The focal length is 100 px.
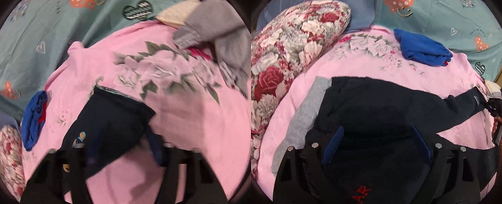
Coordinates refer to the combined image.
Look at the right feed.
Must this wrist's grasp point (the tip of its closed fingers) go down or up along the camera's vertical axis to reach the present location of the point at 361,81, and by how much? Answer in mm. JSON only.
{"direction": "up", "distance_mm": 70}

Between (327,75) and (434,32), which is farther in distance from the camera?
(434,32)

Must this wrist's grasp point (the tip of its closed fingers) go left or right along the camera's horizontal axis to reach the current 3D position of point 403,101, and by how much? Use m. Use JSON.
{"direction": "right", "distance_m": 0.047}

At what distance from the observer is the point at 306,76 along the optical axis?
0.190 m

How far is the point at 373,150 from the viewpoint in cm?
11.9

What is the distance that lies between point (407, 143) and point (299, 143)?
0.159m

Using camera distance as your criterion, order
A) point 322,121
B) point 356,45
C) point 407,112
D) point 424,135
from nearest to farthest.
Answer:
1. point 424,135
2. point 322,121
3. point 407,112
4. point 356,45

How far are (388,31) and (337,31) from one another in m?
0.224

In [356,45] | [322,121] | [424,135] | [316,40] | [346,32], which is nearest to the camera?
[424,135]

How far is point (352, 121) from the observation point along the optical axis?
0.132 meters

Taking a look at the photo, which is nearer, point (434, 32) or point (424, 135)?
point (424, 135)

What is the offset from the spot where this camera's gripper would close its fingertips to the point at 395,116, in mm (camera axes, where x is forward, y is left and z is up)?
(14, -30, 10)

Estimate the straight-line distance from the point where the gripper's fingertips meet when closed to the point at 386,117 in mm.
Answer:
21

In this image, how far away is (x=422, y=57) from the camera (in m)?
0.265

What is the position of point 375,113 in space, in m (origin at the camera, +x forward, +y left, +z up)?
(0.142, 0.001, -0.019)

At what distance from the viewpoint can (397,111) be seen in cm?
14.8

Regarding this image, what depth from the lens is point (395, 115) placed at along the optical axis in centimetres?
14.5

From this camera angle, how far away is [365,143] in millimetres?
124

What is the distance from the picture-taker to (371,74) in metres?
0.219

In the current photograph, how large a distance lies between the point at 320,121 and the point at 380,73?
165mm

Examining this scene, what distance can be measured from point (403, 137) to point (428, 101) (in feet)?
0.283

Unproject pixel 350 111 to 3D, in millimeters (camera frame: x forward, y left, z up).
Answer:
(139, 39, -17)

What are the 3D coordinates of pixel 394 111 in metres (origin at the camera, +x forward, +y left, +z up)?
(0.148, -0.028, -0.017)

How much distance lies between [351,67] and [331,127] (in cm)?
15.9

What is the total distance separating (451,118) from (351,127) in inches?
7.43

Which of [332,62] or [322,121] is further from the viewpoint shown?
[332,62]

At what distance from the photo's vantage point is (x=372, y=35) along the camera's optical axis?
1.082 feet
